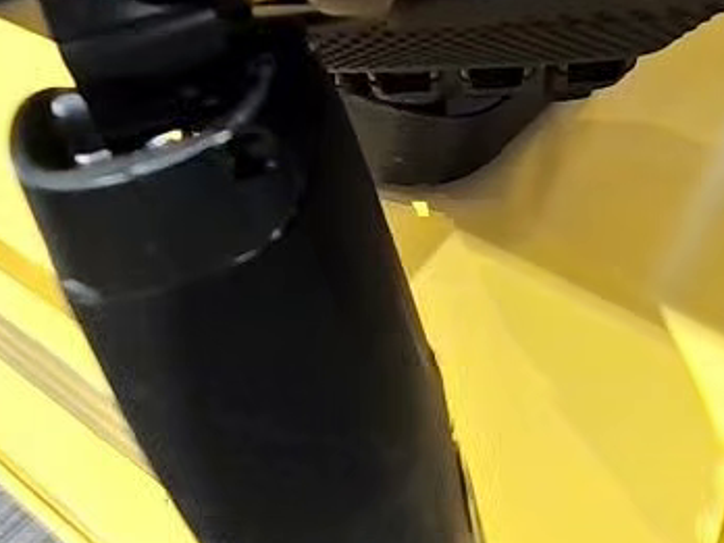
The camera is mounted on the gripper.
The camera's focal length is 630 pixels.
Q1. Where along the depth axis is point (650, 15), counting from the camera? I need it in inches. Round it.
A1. 2

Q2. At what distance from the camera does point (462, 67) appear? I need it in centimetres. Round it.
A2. 8

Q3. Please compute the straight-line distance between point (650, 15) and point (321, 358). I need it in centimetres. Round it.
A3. 5

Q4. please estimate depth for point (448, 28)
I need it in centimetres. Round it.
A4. 6

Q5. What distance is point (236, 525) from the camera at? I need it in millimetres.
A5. 69

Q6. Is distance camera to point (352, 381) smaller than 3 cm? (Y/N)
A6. N

